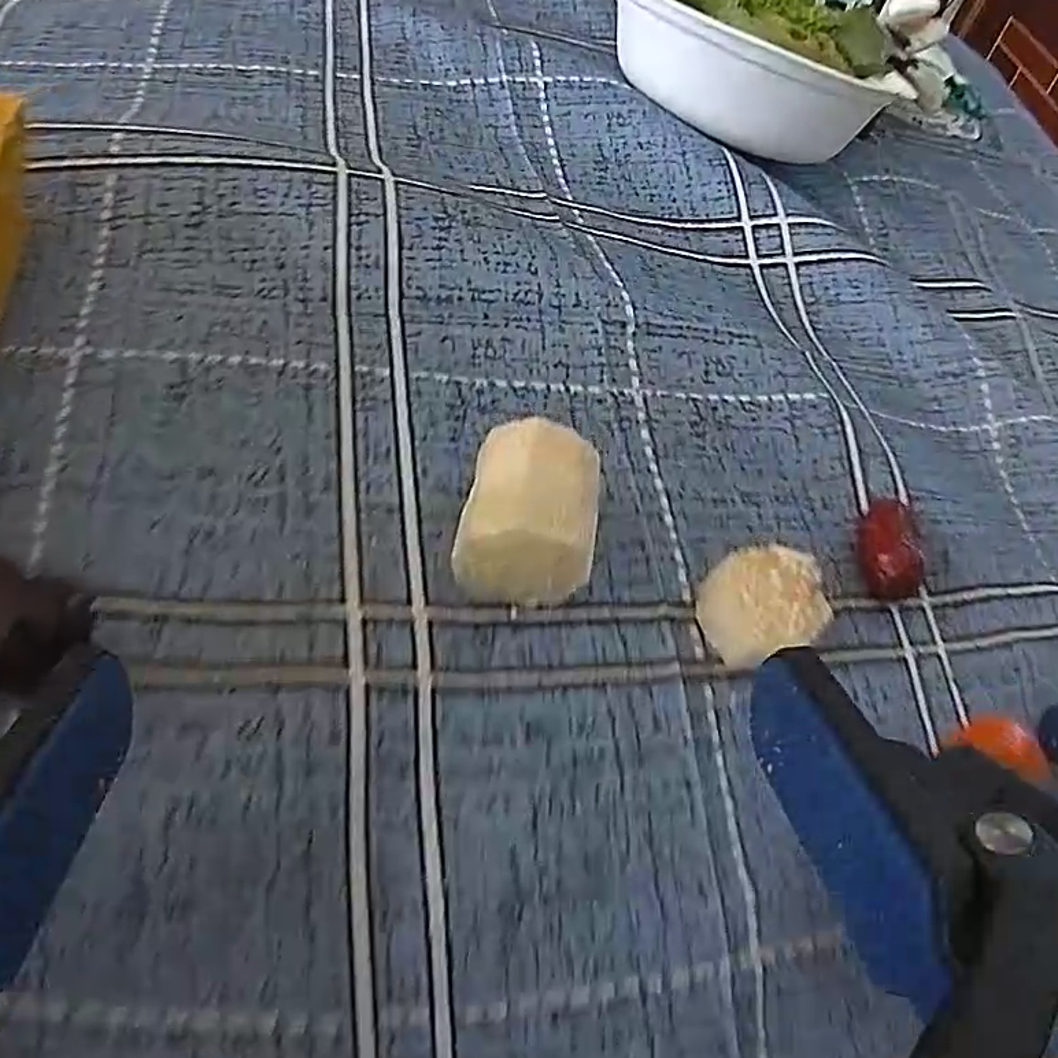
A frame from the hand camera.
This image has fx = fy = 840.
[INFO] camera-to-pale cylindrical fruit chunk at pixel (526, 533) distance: 175 millimetres.
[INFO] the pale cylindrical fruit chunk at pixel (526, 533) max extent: 42 millimetres.
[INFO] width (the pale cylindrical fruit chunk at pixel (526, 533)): 29 millimetres.
